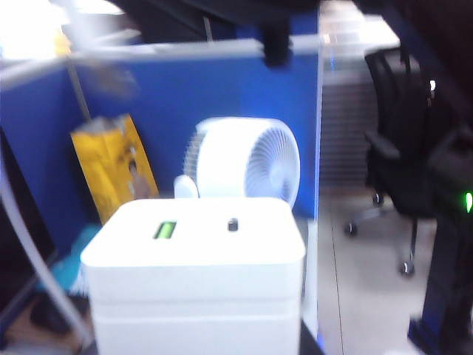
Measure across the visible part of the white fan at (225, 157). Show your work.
Real size ≈ 22.0 cm
Endpoints: (185, 154), (300, 164)
Apparent size = √((300 - 185)² + (164 - 154)²) = 115 px
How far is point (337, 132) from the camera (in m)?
2.258
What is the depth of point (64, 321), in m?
0.647
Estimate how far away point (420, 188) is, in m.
1.590
